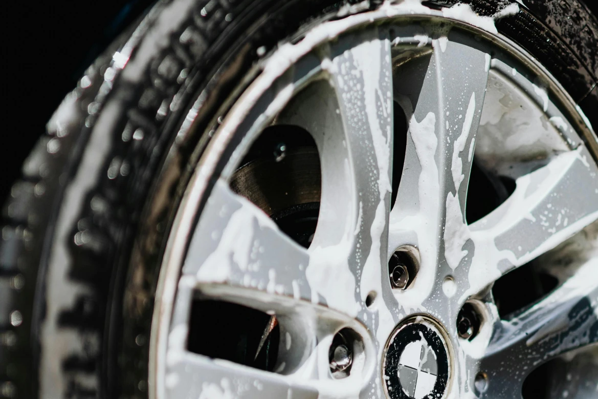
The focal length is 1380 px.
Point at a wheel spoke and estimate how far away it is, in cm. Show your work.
Pixel: (351, 169)
Edge pixels: (346, 314), (358, 39)
Apparent span = sqrt((358 - 346)^2 + (314 - 39)^2) = 275 px
Physical span ≈ 17.2 cm
Depth = focal length * physical span / apparent span = 1380 * 17.2 / 275 = 86.3 cm
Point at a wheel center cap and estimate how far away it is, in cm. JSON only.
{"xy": [416, 368], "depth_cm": 91.5}
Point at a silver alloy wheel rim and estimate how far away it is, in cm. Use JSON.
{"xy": [360, 301], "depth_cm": 87.3}
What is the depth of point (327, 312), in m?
0.852
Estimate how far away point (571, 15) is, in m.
0.981
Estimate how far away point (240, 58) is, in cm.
78.7
